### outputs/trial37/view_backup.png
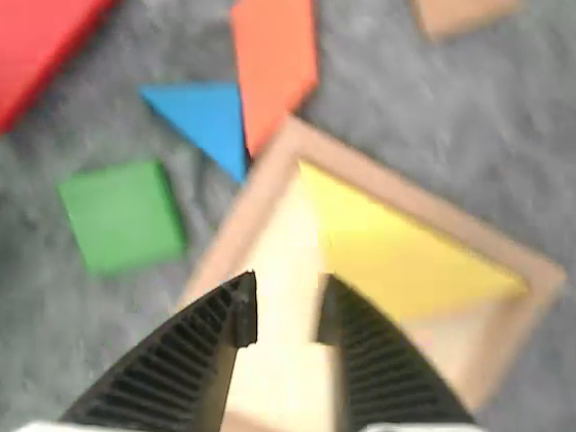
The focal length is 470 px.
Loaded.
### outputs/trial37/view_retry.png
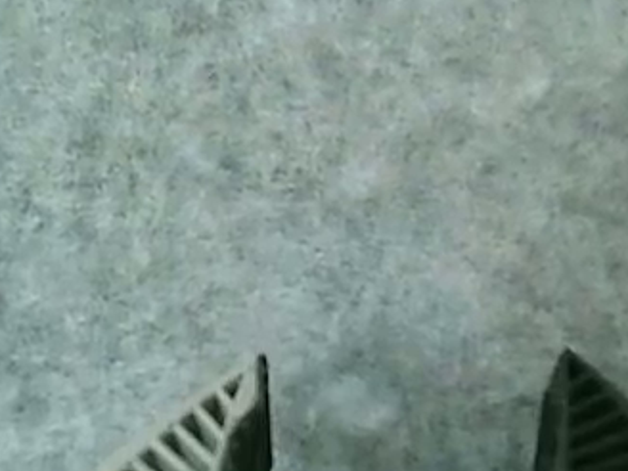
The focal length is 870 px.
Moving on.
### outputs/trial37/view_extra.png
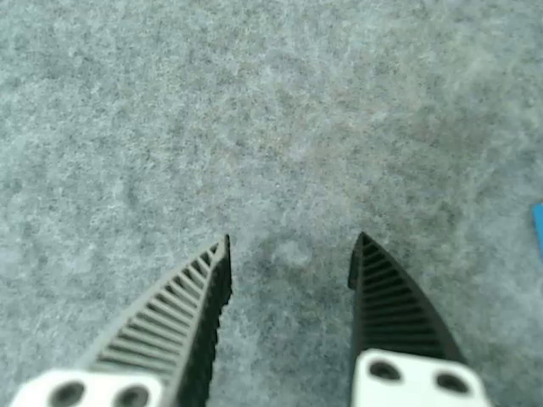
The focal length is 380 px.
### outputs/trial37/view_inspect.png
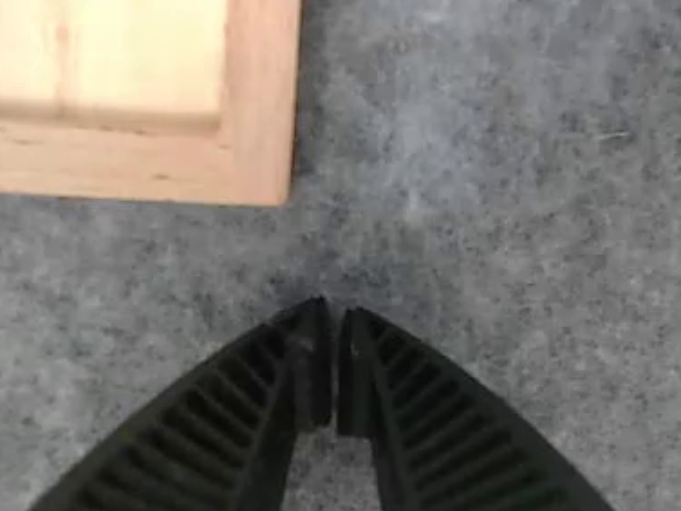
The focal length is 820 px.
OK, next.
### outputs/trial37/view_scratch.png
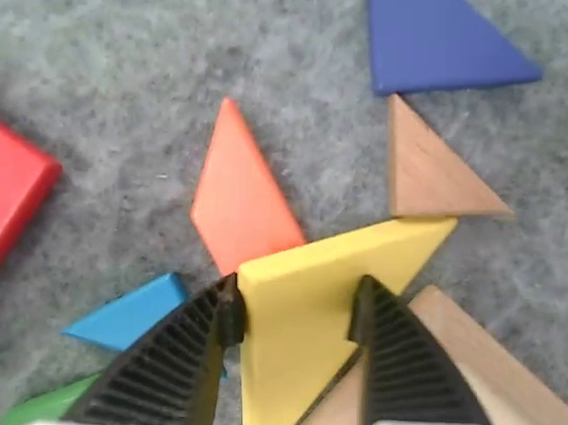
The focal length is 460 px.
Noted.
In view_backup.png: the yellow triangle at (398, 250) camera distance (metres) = 0.168
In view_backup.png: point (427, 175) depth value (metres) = 0.175
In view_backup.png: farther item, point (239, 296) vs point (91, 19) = point (91, 19)
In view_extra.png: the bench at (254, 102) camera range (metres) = 0.145
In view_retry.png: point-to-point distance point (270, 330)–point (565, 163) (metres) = 0.055
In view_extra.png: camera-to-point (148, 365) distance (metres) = 0.078
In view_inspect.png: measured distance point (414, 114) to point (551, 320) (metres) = 0.039
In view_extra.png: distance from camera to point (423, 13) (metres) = 0.147
